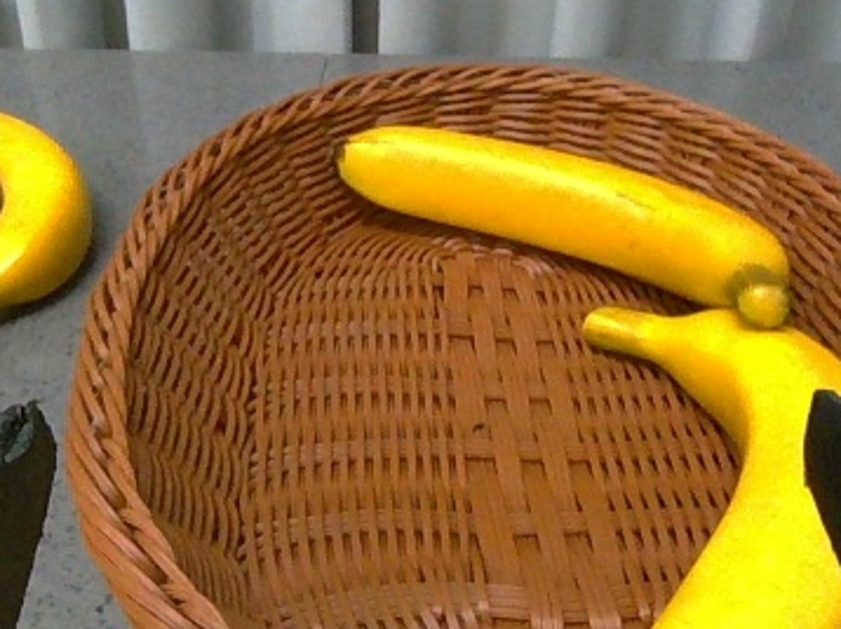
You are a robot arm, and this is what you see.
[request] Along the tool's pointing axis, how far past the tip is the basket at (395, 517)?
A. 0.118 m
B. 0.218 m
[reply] A
